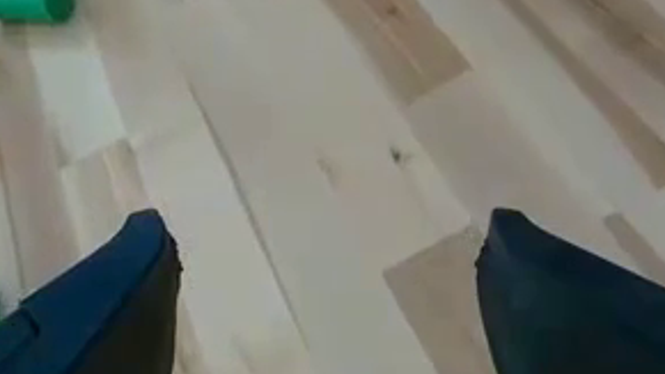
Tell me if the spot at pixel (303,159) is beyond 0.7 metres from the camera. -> no
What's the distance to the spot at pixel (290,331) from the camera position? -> I'd estimate 33.0 centimetres.
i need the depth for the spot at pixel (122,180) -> About 39.4 centimetres from the camera.
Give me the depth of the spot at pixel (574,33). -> Roughly 37.1 centimetres.
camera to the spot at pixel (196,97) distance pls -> The camera is 41.0 centimetres from the spot at pixel (196,97).
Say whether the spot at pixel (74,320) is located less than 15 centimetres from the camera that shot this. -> yes
